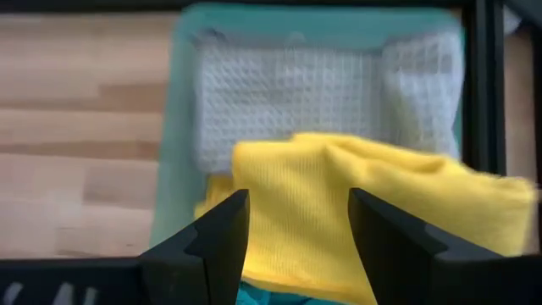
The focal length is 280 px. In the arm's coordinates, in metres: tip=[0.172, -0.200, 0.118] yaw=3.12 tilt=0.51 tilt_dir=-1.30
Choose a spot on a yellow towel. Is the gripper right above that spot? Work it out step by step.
Yellow towel: pixel (312, 212)
Going straight down, the gripper lands at: (308, 197)
Gap right in the picture ≈ 0.001 m
Gap up in the picture ≈ -0.009 m
Picture right, in the arm's axes = (cos(yaw), sin(yaw)) = (cos(3.12), sin(3.12)) = (-1.000, 0.022)
Picture up, in the arm's axes = (-sin(yaw), cos(yaw)) = (-0.022, -1.000)
Move = gap right × picture right + gap up × picture up = 0.001 × (-1.000, 0.022) + (-0.009) × (-0.022, -1.000) = (-0.001, 0.009) m
New position = tip + move = (0.172, -0.200) + (-0.001, 0.009) = (0.171, -0.191) m
Distance to move = √((-0.001)² + 0.009²) = 0.009 m
Lined up (within 0.02 m)? 0.009 < 0.02, so yes
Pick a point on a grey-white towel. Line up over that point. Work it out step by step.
Grey-white towel: pixel (288, 89)
Going straight down, the gripper lands at: (308, 197)
Gap right in the picture ≈ -0.016 m
Gap up in the picture ≈ 0.077 m
Picture right, in the arm's axes = (cos(yaw), sin(yaw)) = (cos(3.12), sin(3.12)) = (-1.000, 0.022)
Picture up, in the arm's axes = (-sin(yaw), cos(yaw)) = (-0.022, -1.000)
Move = gap right × picture right + gap up × picture up = -0.016 × (-1.000, 0.022) + 0.077 × (-0.022, -1.000) = (0.014, -0.077) m
New position = tip + move = (0.172, -0.200) + (0.014, -0.077) = (0.186, -0.277) m
Distance to move = √(0.014² + (-0.077)²) = 0.078 m
Lined up to begin with (within 0.02 m)? 0.078 ≥ 0.02, so no
